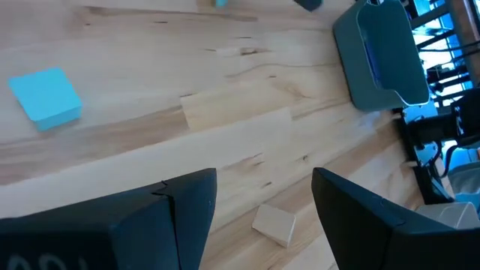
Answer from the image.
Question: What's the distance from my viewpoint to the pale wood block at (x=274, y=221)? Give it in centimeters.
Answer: Somewhere near 26.0 cm.

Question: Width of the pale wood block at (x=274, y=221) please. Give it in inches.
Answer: 1.6 in, roughly.

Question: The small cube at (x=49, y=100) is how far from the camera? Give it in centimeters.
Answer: It's roughly 15.4 cm from the lens.

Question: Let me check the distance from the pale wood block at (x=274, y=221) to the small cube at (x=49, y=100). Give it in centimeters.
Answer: Straight line: 22.2 cm.

